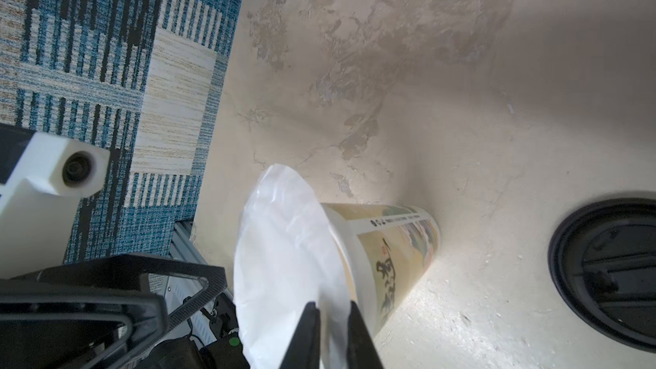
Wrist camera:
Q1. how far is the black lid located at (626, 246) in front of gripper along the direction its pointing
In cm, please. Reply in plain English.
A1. Depth-wise, along the approach, the black lid located at (626, 246) lies in front of the fingers by 6.7 centimetres.

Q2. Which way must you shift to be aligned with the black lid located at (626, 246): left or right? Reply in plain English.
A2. From the hand's current position, the black lid located at (626, 246) is to the right.

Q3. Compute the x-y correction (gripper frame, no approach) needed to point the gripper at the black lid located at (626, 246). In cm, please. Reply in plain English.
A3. The sideways and vertical offset from the gripper's axis to the black lid located at (626, 246) is 18.9 centimetres to the right and 2.5 centimetres down.

